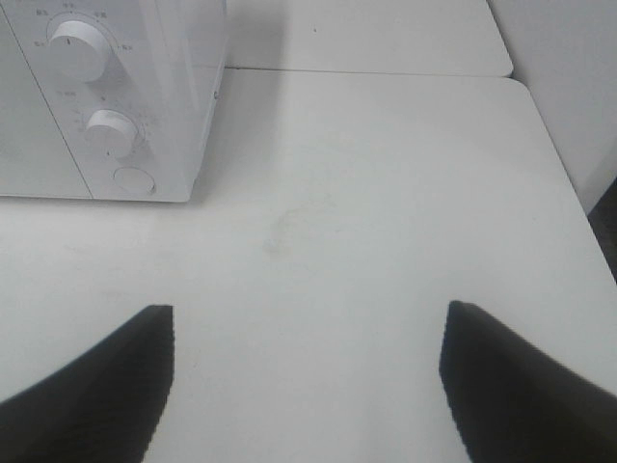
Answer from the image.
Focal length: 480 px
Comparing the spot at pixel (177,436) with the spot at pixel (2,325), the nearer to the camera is the spot at pixel (177,436).
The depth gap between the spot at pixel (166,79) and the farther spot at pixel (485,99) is 249 mm.
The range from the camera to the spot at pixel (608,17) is 451 mm.
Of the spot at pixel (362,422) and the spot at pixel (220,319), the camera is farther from the spot at pixel (220,319).
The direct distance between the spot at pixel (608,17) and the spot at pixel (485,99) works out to 167 mm.
